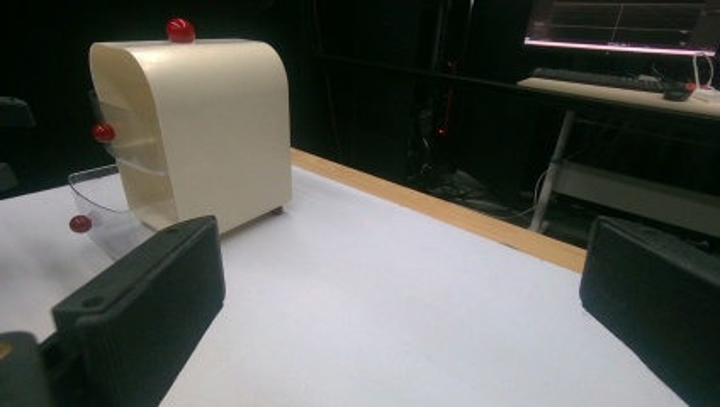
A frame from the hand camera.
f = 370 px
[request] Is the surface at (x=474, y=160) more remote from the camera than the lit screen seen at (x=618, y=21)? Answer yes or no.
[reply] Yes
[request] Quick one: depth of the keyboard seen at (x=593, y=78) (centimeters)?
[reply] 128
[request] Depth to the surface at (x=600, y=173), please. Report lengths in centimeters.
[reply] 152
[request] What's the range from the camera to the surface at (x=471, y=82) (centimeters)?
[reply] 116
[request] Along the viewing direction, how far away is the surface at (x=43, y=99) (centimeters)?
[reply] 100
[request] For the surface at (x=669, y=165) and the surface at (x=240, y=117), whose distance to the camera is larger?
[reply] surface at (x=669, y=165)
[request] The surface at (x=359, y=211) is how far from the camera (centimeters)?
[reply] 52
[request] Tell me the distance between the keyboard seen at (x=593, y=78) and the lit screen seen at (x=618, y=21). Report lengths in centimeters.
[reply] 26
